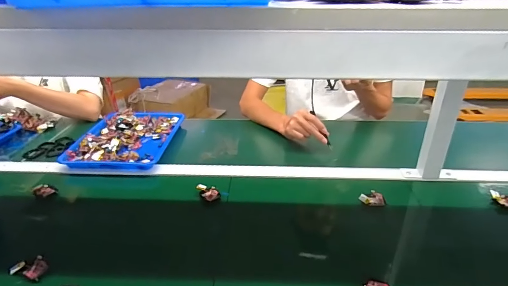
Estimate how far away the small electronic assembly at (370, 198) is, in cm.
71.6
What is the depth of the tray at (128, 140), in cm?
95.9
